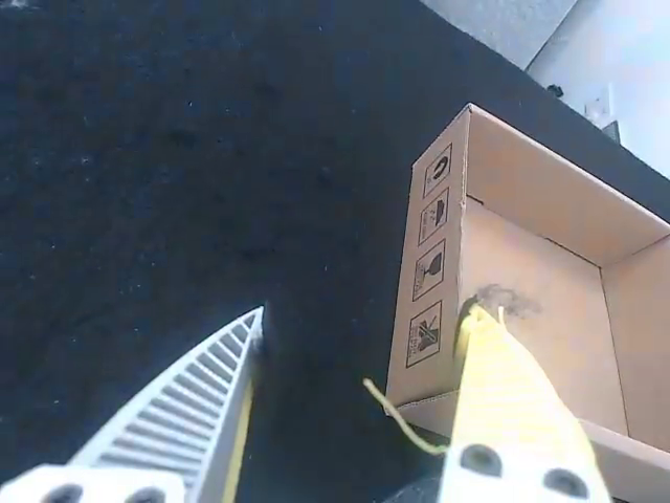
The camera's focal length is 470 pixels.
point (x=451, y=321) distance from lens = 6.7 in
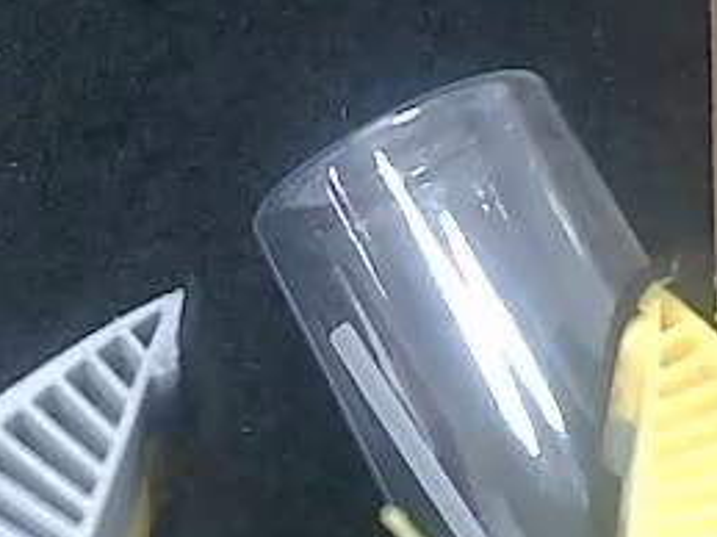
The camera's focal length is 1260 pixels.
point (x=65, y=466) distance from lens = 4.1 in
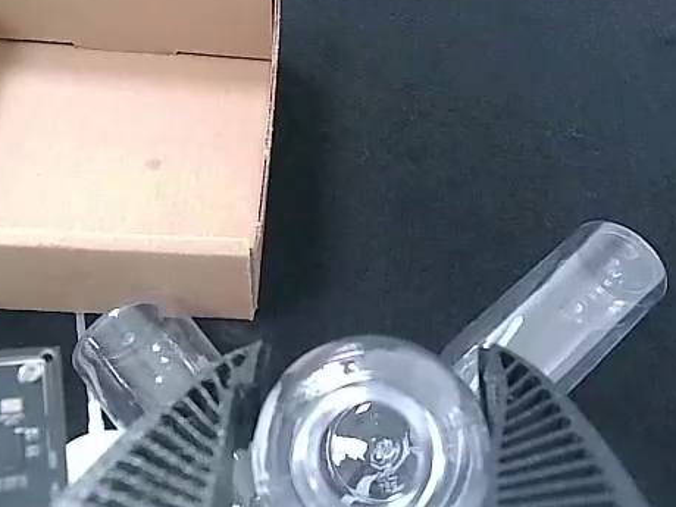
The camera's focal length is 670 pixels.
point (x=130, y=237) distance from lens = 9.0 in
